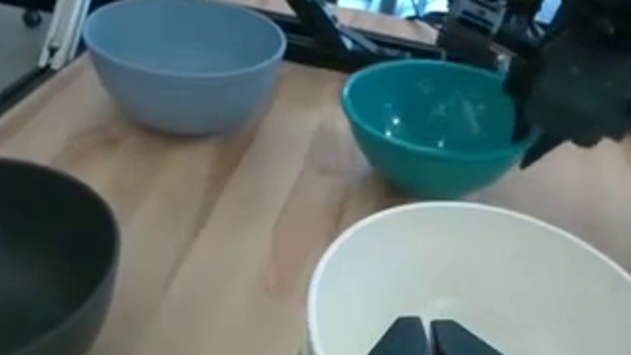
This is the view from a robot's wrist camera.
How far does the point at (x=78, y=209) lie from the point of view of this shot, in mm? 336
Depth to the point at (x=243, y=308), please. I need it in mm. 376
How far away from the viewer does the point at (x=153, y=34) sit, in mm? 562
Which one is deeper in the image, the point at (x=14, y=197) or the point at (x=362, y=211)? point at (x=362, y=211)
